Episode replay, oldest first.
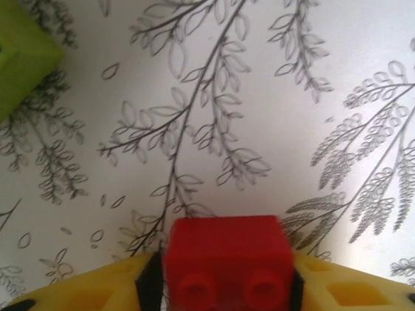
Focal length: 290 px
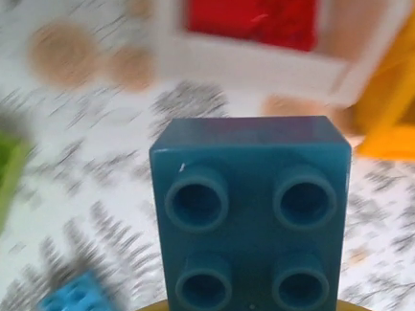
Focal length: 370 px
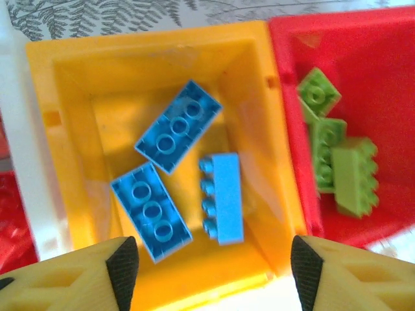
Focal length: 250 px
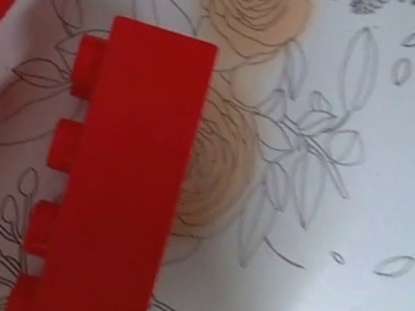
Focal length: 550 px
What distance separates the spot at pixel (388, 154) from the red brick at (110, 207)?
8 cm.
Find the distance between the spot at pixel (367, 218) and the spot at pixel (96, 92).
8 cm.
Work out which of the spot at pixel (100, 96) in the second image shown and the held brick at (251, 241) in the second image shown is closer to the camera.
The held brick at (251, 241) in the second image shown.
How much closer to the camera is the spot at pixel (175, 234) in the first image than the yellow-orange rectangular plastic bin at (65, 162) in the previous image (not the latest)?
3 cm.
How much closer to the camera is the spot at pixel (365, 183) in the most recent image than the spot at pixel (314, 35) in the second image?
9 cm.
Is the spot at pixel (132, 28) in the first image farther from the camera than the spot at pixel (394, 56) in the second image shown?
No.
